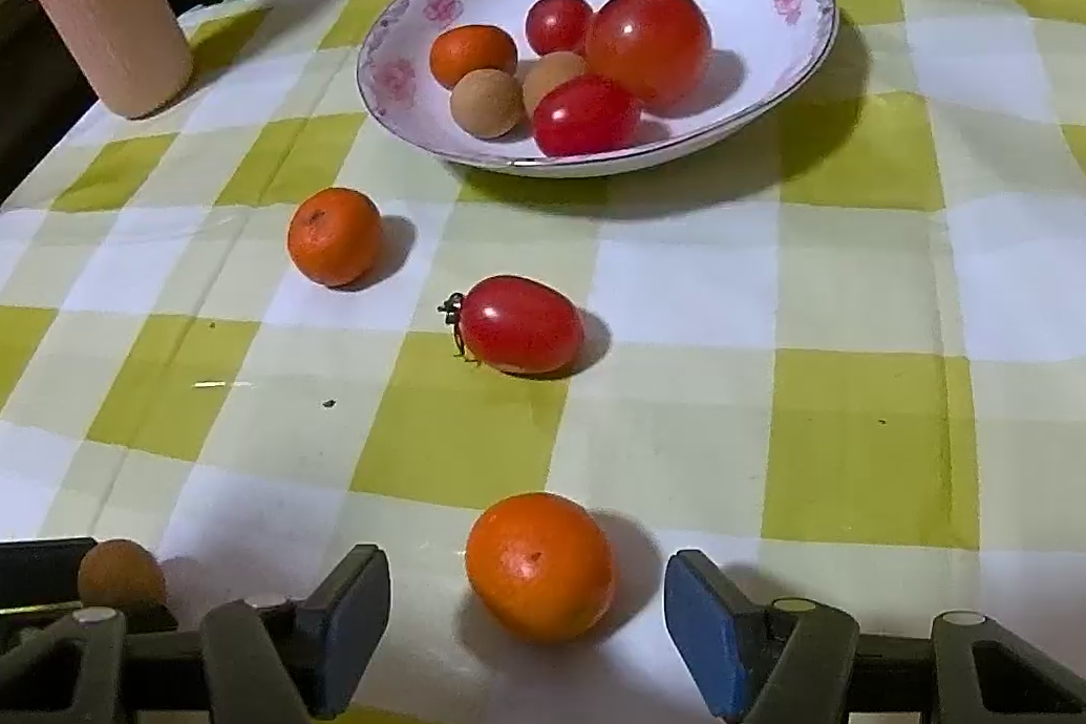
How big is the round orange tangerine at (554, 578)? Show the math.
Physical span ≈ 3.5 cm
Edge pixels: (486, 510), (600, 624)
Span in the image = √((600 - 486)² + (624 - 510)²) = 161 px
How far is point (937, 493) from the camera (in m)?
0.177
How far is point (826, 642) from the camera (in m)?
0.085
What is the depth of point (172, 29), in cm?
35.7
